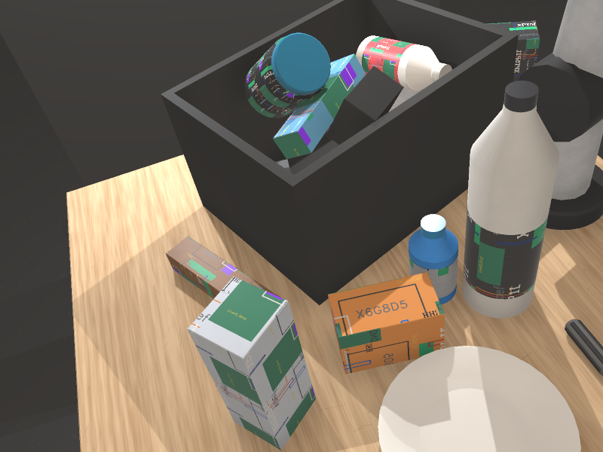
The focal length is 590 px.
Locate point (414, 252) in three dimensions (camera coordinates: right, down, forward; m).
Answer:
(0.140, 0.033, 0.734)

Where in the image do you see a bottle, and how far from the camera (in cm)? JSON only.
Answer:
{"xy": [402, 62], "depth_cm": 89.1}

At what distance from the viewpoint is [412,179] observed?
31.88 inches

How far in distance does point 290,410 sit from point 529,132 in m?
0.39

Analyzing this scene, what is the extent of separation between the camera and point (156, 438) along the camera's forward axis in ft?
2.33

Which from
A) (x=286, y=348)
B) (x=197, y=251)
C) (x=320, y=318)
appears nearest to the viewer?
(x=286, y=348)

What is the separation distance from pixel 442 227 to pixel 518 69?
1.257 ft

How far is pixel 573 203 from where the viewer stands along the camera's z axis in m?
0.82

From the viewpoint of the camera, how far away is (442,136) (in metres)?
0.81

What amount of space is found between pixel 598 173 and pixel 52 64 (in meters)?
0.96

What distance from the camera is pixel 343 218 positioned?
750mm

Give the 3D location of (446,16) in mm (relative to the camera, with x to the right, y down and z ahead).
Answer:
(212, -306, 868)

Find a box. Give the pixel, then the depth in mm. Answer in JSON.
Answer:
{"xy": [255, 360], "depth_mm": 561}

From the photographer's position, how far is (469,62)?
0.78 metres

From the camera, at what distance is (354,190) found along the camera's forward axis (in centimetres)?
73.6

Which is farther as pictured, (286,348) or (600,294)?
(600,294)

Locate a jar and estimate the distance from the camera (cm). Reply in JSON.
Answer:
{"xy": [287, 74], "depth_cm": 78.1}

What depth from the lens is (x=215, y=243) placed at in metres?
0.93

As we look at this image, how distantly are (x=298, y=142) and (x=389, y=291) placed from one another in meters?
0.22

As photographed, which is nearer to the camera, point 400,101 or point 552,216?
point 552,216
